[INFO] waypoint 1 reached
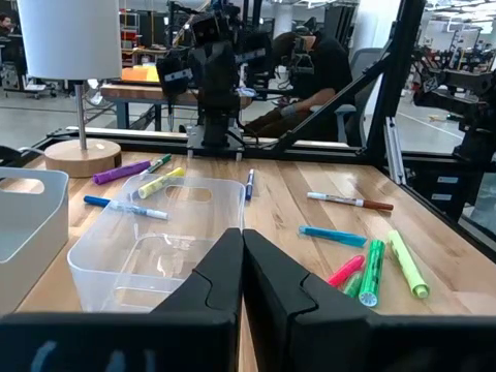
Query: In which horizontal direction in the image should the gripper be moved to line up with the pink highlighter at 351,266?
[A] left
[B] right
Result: [B] right
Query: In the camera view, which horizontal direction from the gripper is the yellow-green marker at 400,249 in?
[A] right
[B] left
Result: [A] right
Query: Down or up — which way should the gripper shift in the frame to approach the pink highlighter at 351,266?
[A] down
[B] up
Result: [A] down
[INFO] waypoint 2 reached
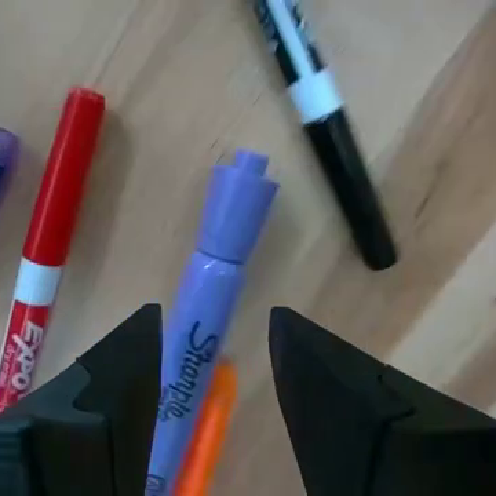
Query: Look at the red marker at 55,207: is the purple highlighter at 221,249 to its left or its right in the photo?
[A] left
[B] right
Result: [B] right
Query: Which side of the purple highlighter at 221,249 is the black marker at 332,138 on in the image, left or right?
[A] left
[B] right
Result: [B] right
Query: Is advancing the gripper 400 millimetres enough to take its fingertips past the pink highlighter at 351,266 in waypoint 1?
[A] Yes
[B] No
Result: [A] Yes
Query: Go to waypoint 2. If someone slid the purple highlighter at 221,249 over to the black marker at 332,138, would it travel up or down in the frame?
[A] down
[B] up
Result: [B] up
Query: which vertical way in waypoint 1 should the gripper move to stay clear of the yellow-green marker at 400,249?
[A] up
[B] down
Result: [A] up
